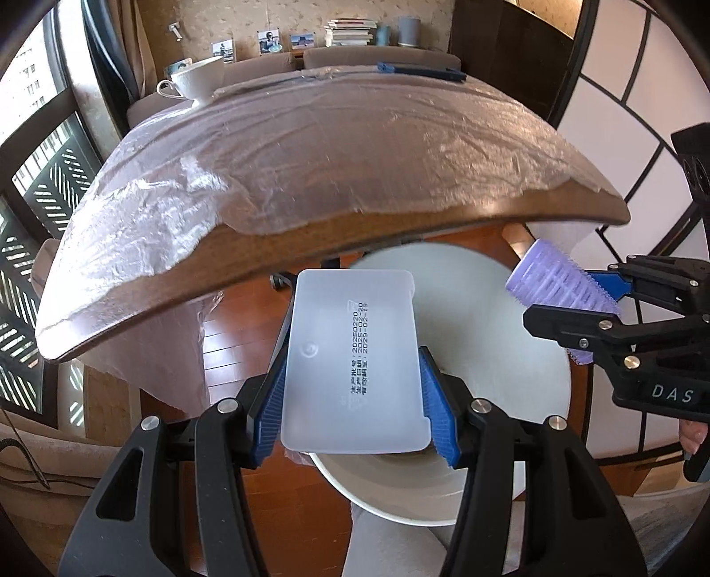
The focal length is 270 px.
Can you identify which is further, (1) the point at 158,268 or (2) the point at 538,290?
(1) the point at 158,268

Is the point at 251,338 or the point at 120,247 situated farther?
the point at 251,338

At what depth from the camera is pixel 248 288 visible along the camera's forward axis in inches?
42.99

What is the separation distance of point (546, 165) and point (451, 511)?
33.7 centimetres

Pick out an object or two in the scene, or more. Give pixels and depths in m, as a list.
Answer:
- frosted plastic lid [352,355]: 0.097 m

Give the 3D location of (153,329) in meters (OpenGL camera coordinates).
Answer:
(-0.336, -0.065, -0.366)

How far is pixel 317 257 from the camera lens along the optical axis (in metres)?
0.150

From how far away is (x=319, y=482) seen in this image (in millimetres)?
730

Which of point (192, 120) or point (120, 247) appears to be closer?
point (120, 247)

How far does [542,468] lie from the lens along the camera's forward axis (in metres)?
0.048

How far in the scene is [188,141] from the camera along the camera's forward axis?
8.92 inches

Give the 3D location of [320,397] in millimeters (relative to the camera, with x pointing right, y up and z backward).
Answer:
(-11, -37, -89)

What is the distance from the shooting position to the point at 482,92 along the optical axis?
336mm

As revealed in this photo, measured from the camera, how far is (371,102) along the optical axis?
0.264 meters

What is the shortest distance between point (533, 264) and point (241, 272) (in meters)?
0.155

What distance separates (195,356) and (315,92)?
1.769 feet

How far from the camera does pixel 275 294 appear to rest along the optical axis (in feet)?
3.534

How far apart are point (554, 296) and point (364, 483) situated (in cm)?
18.7
